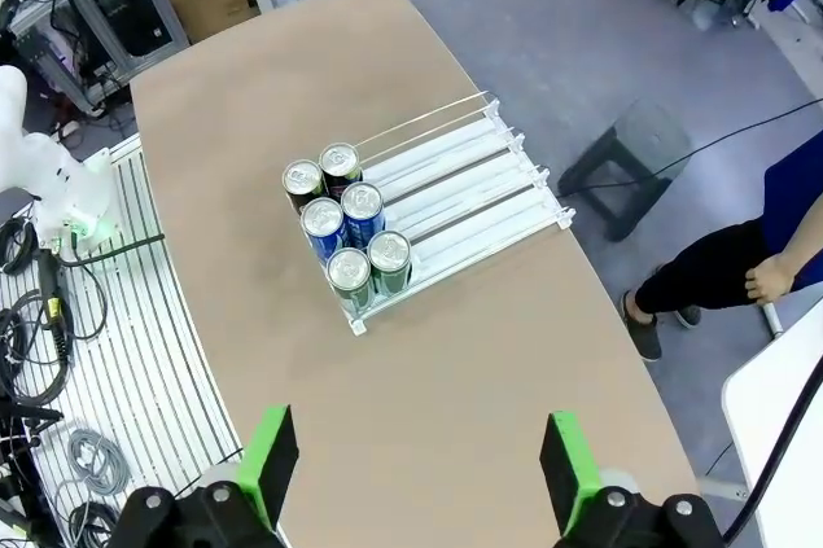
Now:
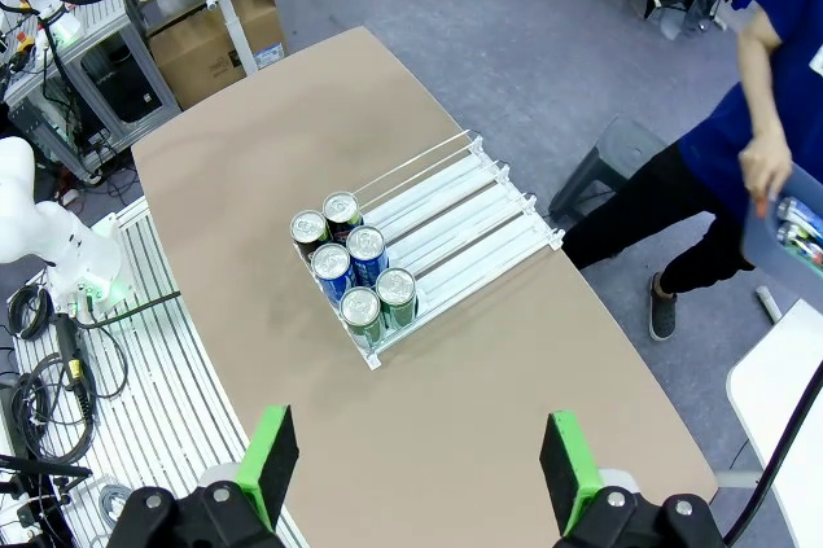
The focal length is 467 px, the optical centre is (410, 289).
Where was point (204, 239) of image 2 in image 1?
[194, 181]
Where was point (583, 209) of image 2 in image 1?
[594, 188]
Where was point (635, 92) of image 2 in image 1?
[659, 77]
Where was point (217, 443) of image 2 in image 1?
[191, 397]
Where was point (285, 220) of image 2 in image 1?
[279, 169]
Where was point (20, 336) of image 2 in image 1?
[2, 270]
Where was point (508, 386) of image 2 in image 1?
[498, 368]
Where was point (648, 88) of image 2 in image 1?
[673, 75]
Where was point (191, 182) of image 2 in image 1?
[187, 120]
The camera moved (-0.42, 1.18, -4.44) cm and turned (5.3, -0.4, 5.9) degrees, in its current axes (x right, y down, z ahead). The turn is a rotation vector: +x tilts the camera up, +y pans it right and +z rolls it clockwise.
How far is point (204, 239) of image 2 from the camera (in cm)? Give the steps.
Match in image 1: (194, 181)
Lens distortion: too large to triangulate
Estimated depth ≈ 78.5 cm
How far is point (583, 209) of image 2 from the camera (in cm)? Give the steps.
Match in image 1: (594, 188)
Lens distortion: too large to triangulate
Estimated depth ≈ 173.2 cm
